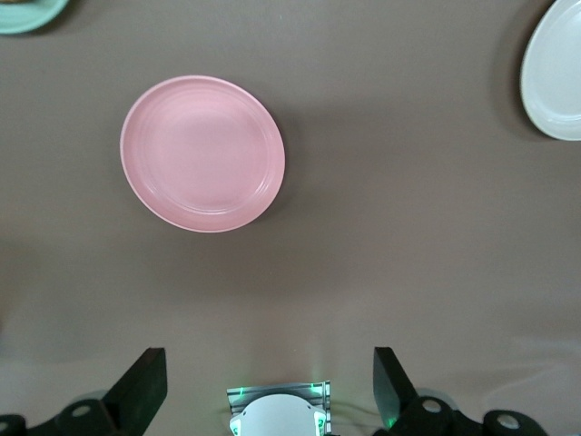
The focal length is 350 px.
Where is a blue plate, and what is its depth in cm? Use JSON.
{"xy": [19, 17], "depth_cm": 36.4}
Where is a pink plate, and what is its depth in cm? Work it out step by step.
Pixel: (202, 152)
Edges: (121, 153), (283, 153)
Span in the image = 283 - 121 = 162 px
Physical span ≈ 19.7 cm
Depth = focal length · physical span / span in the image = 350 · 19.7 / 162 = 42.6 cm
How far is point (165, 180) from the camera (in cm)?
46.1
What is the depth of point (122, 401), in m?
0.114
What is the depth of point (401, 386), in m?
0.116
